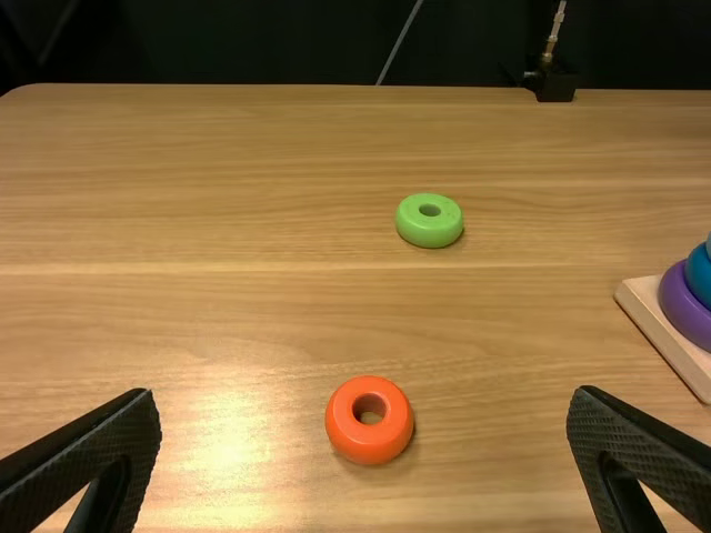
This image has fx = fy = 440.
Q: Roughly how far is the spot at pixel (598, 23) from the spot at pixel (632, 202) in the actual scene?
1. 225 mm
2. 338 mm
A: 2.
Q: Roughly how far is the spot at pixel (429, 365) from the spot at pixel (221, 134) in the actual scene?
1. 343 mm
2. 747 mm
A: 1.
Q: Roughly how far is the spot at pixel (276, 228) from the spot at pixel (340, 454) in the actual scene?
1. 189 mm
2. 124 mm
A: 1.
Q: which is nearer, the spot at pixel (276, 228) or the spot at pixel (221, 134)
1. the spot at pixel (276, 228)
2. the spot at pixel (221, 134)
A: 1.
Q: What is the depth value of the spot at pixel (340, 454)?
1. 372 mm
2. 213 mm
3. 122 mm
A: 2.
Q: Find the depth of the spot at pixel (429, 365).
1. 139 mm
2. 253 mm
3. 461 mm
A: 2.
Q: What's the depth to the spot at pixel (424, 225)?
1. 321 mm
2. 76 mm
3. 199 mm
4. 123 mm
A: 1.
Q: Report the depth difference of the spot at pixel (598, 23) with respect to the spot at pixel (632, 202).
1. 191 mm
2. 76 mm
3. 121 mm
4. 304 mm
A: 1.
